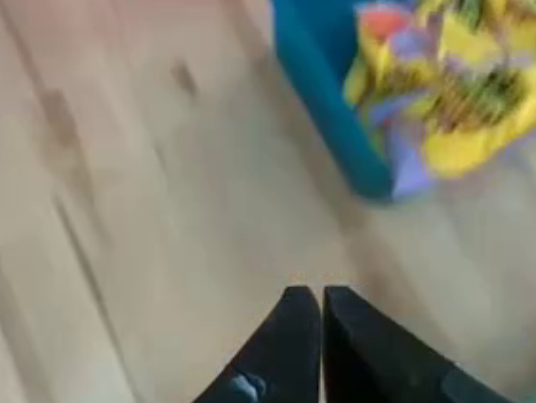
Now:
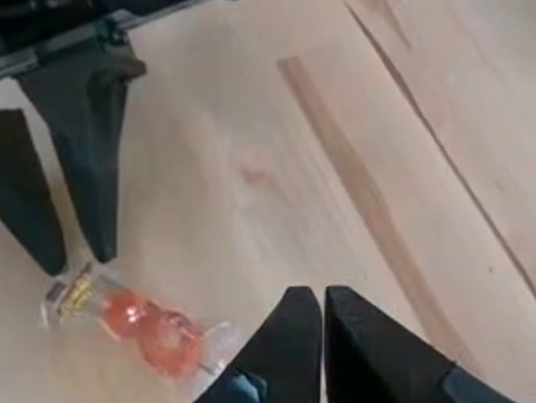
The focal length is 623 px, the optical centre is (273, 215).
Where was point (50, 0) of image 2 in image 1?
moved
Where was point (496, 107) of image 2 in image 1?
[177, 318]
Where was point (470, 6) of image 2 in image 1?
[169, 204]
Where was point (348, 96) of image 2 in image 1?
[39, 296]
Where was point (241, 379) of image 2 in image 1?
on the gripper
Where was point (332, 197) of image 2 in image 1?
out of view
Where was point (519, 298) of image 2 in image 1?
out of view
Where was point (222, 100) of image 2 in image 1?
out of view
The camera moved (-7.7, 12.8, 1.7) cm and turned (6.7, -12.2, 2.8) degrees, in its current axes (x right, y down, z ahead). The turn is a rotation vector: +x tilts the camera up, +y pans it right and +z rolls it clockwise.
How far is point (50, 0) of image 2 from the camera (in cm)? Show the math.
Same point in image 1: it moved, so can't triangulate
Depth: about 21.6 cm
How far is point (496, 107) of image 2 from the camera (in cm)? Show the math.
Same point in image 1: (177, 318)
Lens distortion: small
With the camera's turn undone = (177, 318) rotated by (-6.7, 12.2, -2.8) degrees = (317, 395)
Parallax in y = 395 - 107 = 288 px
Pixels from centre = 395 - 215 = 180 px
Depth = (focal length * move down - pixels from centre * move ahead) / parallax = (623 * 12.8 - 180 * 1.7) / 288 = (7974.4 - 306) / 288 = 7668.4 / 288 = 26.6 cm
